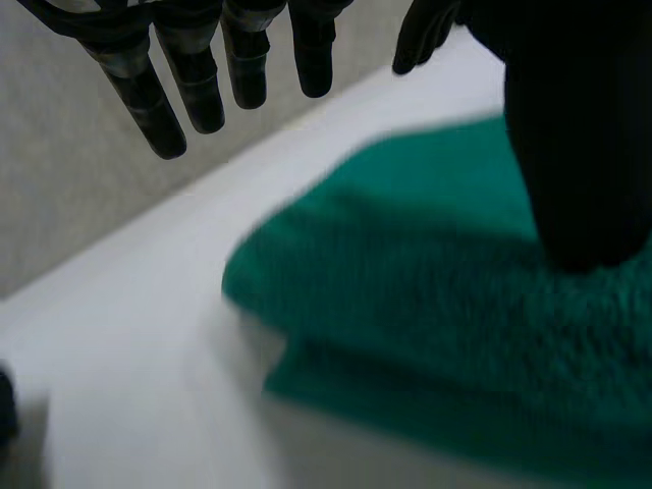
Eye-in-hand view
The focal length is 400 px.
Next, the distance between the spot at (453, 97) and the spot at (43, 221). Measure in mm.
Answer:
543 mm
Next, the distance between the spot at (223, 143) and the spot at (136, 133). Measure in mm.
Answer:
130 mm
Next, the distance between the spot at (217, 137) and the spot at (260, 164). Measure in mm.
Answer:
160 mm
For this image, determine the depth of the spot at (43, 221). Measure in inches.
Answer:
21.2 in
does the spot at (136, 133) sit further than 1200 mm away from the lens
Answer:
no
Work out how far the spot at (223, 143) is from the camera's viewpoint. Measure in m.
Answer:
0.644 m
